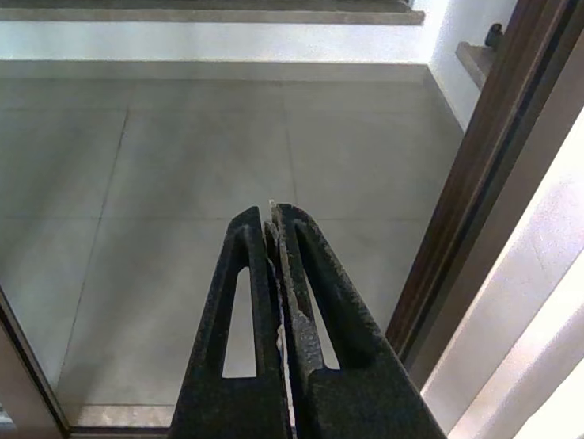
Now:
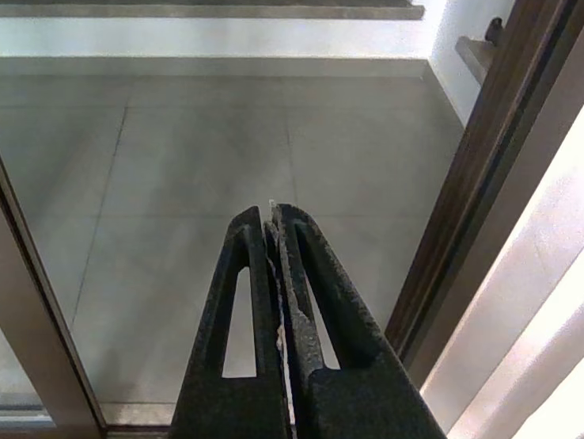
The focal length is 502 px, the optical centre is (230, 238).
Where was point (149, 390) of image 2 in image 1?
[148, 392]
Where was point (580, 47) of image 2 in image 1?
[579, 52]
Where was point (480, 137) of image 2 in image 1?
[480, 141]
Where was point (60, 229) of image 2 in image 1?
[61, 231]
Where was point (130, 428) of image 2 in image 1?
[129, 430]
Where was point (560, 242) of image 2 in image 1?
[559, 244]
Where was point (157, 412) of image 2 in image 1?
[157, 414]
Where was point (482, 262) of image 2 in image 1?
[482, 264]
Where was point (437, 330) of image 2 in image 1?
[437, 332]
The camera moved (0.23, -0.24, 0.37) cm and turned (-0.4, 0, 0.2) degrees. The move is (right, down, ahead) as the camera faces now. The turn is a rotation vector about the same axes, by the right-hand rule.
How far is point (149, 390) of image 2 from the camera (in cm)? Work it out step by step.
Same point in image 1: (148, 392)
Lens distortion: small
Without the rotation = (148, 392) rotated by (0.4, 0, -0.2) degrees = (149, 388)
Shift in y = 388 - 390 = -2 px, too small to triangulate
Depth by eye ≈ 108.8 cm
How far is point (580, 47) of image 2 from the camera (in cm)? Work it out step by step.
Same point in image 1: (579, 52)
Lens distortion: too large to triangulate
Depth by eye ≈ 36.5 cm
